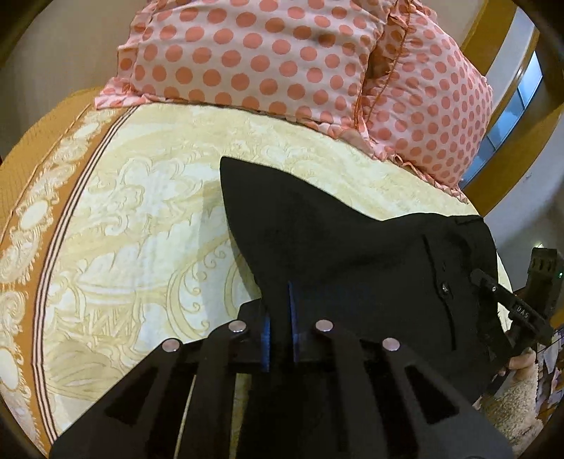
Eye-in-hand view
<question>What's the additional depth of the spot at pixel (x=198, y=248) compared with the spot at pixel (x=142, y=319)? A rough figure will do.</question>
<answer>4 cm</answer>
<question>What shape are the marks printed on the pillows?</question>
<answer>Round dots</answer>
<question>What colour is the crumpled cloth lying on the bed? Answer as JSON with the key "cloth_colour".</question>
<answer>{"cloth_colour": "black"}</answer>
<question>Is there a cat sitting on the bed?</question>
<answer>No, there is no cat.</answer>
